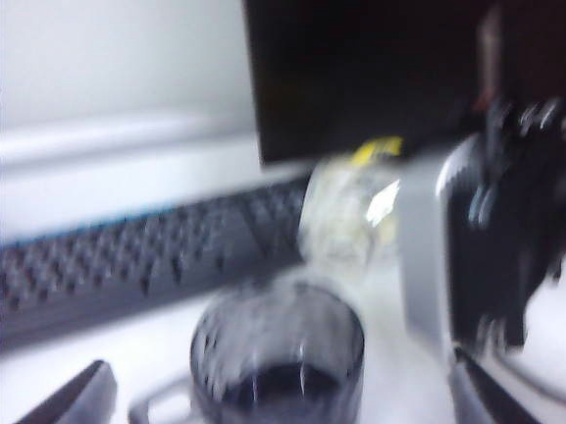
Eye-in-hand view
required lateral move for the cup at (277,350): Left
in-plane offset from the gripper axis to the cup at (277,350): Left by 1.6 centimetres / down by 11.6 centimetres
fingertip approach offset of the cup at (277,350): 10.6 centimetres
